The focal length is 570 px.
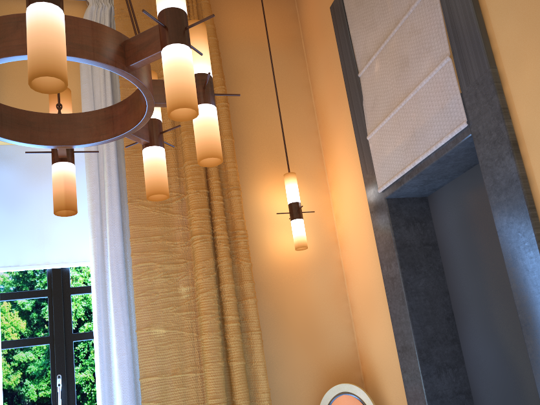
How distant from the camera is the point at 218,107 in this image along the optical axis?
3986mm

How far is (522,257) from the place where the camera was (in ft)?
7.65

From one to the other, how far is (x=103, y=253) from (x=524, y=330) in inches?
94.7

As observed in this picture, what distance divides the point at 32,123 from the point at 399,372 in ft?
8.01

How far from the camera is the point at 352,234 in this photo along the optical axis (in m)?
3.91

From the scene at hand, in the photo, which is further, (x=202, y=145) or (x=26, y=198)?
(x=26, y=198)

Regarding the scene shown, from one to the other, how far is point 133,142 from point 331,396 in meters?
2.07

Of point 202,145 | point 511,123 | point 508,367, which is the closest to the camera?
point 202,145

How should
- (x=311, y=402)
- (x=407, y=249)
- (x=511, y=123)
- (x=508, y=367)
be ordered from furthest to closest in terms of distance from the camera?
(x=311, y=402)
(x=407, y=249)
(x=508, y=367)
(x=511, y=123)

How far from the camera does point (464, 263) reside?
3.16 meters

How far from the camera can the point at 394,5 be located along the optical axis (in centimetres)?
323

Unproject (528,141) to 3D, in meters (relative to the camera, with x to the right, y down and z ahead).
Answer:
(1.06, -0.25, 2.34)

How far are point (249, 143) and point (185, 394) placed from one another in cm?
180

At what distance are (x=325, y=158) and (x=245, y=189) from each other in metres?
0.68

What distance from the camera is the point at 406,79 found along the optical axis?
311 cm

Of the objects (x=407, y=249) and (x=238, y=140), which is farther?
(x=238, y=140)

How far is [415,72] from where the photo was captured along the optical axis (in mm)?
3024

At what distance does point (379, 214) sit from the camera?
346cm

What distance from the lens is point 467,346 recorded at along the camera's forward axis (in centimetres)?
314

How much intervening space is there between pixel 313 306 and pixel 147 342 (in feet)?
3.81

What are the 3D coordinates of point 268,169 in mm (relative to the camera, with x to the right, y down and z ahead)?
(-9, -239, 4149)

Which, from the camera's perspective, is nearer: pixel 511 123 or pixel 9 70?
pixel 511 123

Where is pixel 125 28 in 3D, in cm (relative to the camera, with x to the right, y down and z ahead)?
(-99, -119, 402)
